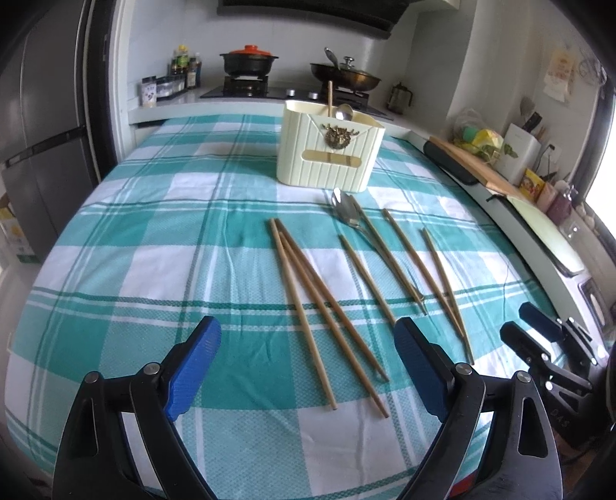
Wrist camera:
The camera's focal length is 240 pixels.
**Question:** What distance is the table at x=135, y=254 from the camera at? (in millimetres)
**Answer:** about 230 mm

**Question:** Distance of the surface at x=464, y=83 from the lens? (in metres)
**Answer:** about 0.667 m

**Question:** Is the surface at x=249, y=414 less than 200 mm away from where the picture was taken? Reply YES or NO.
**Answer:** YES

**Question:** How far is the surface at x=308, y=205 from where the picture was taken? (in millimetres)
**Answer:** about 349 mm

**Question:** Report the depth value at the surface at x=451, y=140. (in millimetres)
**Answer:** about 865 mm

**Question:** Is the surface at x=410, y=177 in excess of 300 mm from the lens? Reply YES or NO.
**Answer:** YES

